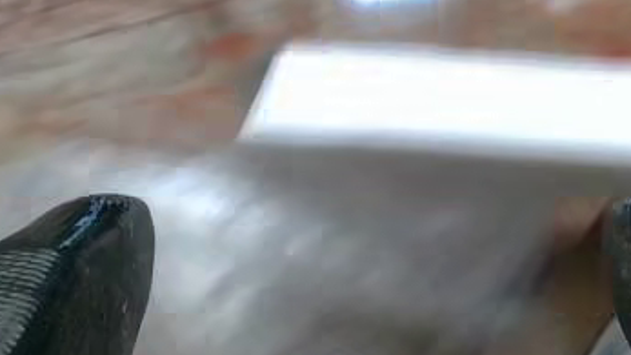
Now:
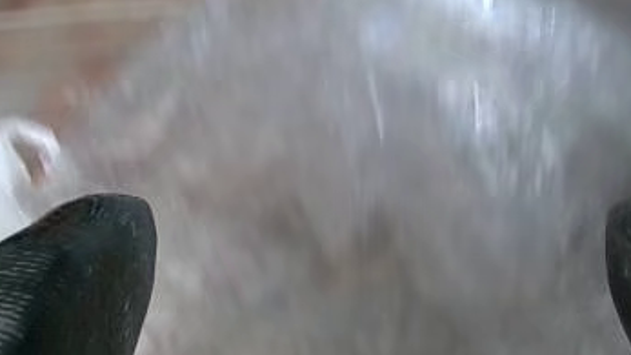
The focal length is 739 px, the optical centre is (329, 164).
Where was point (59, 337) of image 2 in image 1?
on the gripper
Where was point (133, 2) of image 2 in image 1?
out of view
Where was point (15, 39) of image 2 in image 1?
out of view
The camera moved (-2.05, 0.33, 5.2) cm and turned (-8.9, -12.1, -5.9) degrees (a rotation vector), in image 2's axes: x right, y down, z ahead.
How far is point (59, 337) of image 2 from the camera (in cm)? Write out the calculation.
Same point in image 1: it moves with the camera, so can't triangulate
Estimated depth: about 6.8 cm
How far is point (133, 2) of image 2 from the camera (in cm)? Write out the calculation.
Same point in image 1: out of view, so can't triangulate
Estimated depth: about 38.0 cm
